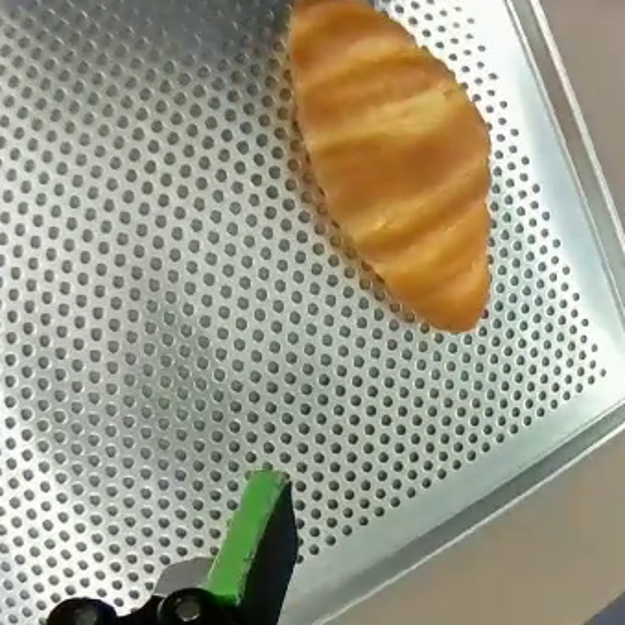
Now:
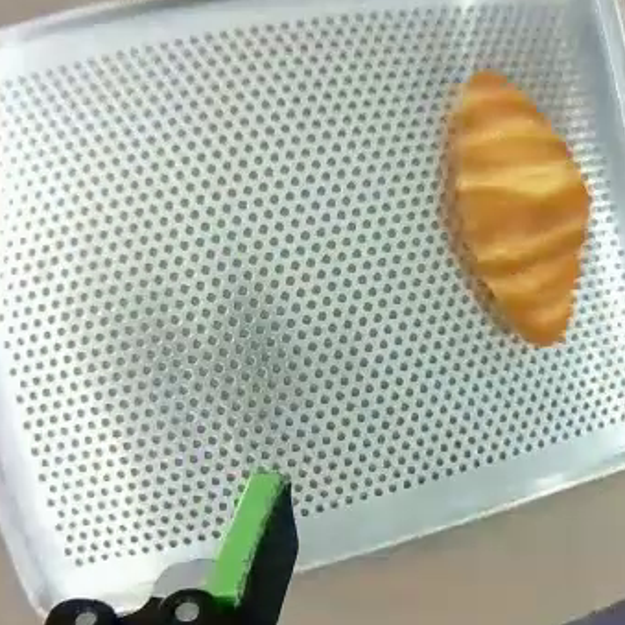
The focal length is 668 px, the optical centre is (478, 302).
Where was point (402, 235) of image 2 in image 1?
[249, 226]
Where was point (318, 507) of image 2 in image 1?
hidden
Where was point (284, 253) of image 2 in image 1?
[103, 287]
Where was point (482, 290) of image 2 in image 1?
[369, 276]
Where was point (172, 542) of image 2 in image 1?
out of view
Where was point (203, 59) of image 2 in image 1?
out of view
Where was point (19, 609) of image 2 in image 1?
out of view
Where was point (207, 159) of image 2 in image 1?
out of view
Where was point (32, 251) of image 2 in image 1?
out of view
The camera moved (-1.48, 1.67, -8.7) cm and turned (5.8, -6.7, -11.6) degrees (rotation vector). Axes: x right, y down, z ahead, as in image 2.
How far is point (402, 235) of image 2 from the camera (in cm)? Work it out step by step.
Same point in image 1: (249, 226)
Lens distortion: too large to triangulate
Depth by eye ~ 34.7 cm
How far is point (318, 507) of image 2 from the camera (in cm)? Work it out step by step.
Same point in image 1: hidden, so can't triangulate
Depth by eye ~ 33.5 cm
